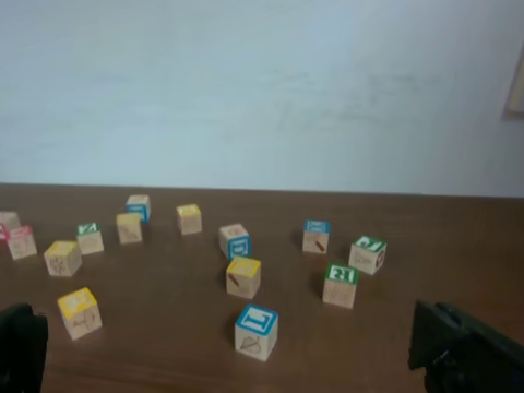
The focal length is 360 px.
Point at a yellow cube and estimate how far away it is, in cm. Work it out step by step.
Pixel: (78, 305)
Endpoints: (72, 292), (88, 332)
Span in pixels = sqrt((88 - 72)^2 + (332 - 292)^2) = 43 px
True span: about 4.2 cm
Distance = focal length * true span / span in pixels = 360 * 4.2 / 43 = 35.2 cm
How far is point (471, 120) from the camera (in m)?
0.56
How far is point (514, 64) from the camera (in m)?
0.52
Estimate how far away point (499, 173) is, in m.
0.59
